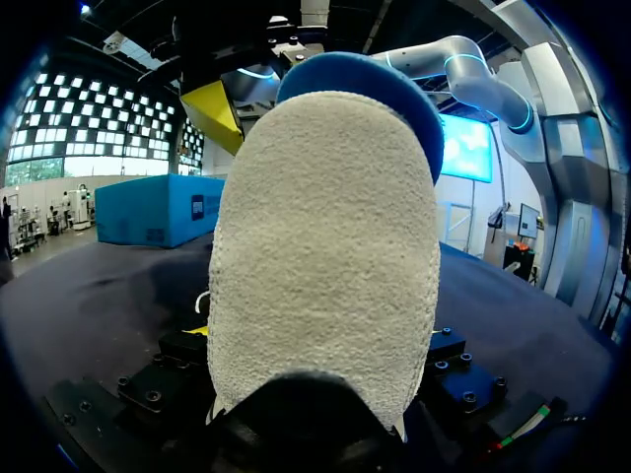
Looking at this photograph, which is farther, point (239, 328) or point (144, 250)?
point (144, 250)

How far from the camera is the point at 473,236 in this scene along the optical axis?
2615mm

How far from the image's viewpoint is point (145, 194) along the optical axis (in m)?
0.298

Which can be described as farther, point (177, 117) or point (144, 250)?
point (177, 117)

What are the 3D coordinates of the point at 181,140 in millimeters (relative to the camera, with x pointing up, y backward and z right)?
(2706, -4302, -3539)

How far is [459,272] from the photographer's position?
0.281 meters

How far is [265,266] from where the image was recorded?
4.4 cm

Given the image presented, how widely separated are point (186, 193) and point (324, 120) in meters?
0.417

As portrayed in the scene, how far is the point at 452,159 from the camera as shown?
155.3 cm

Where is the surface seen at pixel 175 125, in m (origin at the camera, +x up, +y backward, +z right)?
(3.344, -4.367, -3.984)

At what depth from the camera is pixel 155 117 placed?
11.547 feet

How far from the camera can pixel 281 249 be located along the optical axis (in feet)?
0.143

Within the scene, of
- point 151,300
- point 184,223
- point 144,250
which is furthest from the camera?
point 184,223

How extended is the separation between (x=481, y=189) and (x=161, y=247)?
363.2cm

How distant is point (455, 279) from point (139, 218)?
0.570 meters

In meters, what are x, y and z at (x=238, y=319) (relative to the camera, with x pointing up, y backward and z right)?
(-0.018, -0.044, -0.018)

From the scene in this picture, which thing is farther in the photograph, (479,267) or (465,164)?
(465,164)

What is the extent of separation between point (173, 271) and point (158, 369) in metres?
0.230

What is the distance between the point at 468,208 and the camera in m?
2.490

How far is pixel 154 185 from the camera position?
0.967ft

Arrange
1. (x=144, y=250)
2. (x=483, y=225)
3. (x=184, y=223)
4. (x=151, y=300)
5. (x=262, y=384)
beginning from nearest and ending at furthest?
1. (x=262, y=384)
2. (x=151, y=300)
3. (x=144, y=250)
4. (x=184, y=223)
5. (x=483, y=225)

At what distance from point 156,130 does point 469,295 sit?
20.843 feet

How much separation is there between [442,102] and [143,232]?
5.276 m
